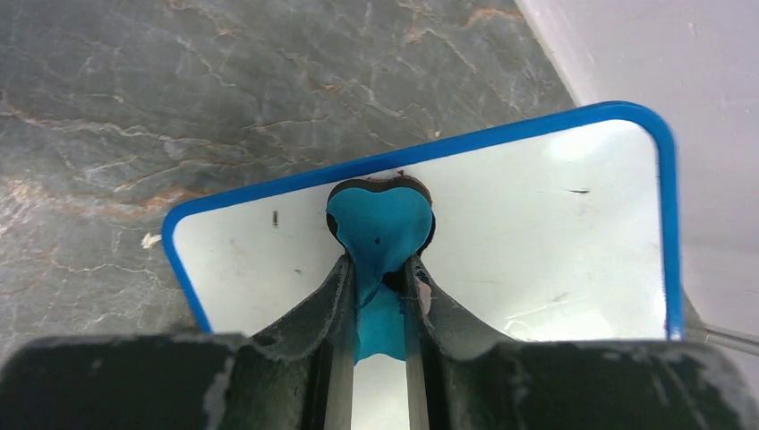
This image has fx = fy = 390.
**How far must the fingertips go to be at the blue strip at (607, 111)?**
Approx. 96 millimetres.

